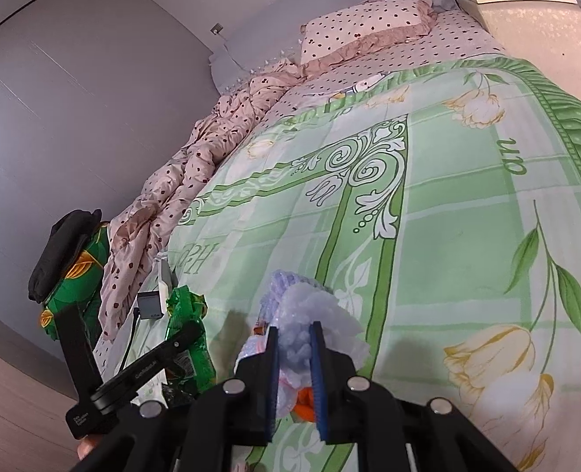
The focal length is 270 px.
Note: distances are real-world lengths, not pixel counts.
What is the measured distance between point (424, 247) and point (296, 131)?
0.539 meters

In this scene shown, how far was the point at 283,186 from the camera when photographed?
1.707ft

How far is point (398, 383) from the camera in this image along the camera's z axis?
175 millimetres

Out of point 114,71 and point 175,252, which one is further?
point 114,71

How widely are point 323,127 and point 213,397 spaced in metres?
0.610

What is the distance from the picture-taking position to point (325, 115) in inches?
25.39

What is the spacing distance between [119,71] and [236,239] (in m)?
2.070

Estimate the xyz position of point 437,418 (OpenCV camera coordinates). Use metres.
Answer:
(0.043, 0.051, 0.056)

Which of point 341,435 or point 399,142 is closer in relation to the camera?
point 341,435

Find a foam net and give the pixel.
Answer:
(314, 316)

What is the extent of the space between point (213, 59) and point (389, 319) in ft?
8.591

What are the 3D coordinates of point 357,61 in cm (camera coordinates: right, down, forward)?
(31.5, -85.7, 108.5)

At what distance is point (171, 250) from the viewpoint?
75.9 cm

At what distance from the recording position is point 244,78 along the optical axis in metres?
1.907

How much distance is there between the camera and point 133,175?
1627mm

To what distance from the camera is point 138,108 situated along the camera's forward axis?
1651 mm

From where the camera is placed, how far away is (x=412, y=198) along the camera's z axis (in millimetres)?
282
